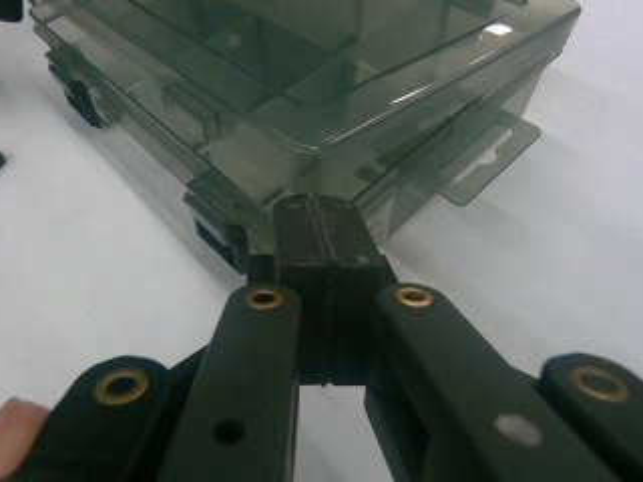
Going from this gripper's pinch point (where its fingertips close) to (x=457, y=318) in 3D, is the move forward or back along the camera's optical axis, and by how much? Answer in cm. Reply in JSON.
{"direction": "back", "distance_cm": 4.1}

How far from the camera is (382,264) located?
80mm

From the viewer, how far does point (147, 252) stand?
0.539ft

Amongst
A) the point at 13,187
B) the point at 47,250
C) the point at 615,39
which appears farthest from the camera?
the point at 615,39

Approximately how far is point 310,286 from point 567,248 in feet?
0.39

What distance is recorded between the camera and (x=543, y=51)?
0.16 m

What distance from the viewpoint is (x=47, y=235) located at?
17.1cm

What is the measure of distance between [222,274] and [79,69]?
0.364ft

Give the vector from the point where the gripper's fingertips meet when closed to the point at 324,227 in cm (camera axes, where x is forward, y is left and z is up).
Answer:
(-2.0, -0.2, 0.9)

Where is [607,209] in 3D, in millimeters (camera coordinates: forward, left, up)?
(168, -103, 11)

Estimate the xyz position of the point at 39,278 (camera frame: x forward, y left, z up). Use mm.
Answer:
(160, 110, -15)

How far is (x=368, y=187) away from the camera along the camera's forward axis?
0.12m

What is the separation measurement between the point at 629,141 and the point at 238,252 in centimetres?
16.3

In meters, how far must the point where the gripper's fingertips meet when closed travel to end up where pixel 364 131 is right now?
0.04

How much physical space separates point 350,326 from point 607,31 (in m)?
0.23

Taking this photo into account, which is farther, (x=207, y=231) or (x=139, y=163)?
(x=139, y=163)

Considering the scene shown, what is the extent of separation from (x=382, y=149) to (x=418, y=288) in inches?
2.55

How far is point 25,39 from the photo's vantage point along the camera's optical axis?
25.8cm

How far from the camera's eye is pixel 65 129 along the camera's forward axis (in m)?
0.21

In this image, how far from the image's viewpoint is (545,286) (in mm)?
151

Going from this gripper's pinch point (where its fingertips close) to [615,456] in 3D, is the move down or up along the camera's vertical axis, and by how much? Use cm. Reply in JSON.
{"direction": "down", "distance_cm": 1.8}

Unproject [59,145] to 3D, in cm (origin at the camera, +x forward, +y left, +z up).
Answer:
(20.1, 12.8, 4.7)

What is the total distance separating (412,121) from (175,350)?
10.5 cm

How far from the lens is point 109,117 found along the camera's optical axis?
8.06 inches

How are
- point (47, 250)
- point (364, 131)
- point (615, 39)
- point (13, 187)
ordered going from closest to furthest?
point (364, 131) → point (47, 250) → point (13, 187) → point (615, 39)

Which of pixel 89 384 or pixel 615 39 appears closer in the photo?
pixel 89 384

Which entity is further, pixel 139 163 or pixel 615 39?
pixel 615 39
